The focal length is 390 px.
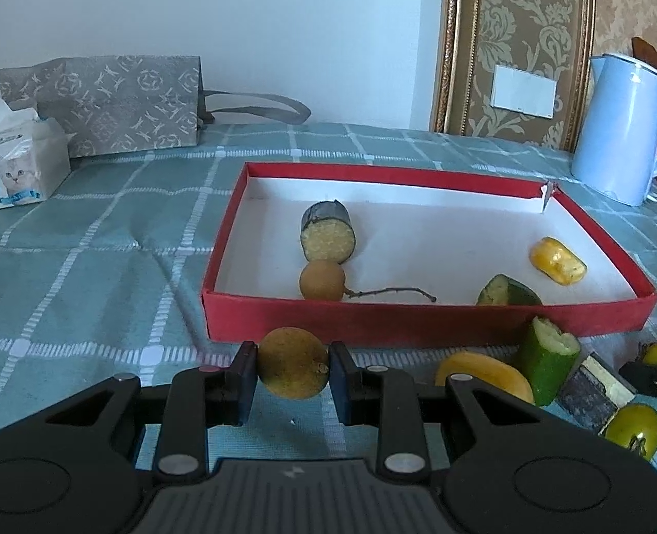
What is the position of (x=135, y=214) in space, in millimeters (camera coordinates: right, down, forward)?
(-166, -46, 304)

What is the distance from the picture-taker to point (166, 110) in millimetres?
426

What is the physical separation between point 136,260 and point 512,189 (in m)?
0.353

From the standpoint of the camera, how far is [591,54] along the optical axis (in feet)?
2.096

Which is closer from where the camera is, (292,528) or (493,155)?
(292,528)

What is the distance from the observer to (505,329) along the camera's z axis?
0.200 m

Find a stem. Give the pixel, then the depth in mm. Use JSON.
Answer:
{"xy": [391, 291], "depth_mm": 245}

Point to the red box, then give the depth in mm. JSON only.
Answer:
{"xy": [426, 323], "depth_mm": 192}

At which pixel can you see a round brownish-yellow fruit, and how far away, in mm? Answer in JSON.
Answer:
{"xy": [291, 361], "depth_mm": 136}

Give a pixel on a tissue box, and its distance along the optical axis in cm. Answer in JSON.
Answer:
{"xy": [5, 168], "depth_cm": 27.5}

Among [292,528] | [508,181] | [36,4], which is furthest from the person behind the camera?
[36,4]

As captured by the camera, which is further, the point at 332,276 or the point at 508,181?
the point at 508,181

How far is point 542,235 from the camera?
33.5 cm

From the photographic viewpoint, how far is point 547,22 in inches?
23.70

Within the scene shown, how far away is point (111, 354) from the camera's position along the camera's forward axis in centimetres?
17.8

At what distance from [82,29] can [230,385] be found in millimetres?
820

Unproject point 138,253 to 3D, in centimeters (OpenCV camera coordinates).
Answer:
(-13.7, -0.9, 25.5)

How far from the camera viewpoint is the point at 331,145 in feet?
1.650

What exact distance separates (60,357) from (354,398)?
167mm

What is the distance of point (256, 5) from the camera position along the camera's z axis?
0.606 m

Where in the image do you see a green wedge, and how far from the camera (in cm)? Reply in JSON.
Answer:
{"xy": [508, 292], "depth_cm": 20.4}

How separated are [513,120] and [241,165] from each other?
2.018ft
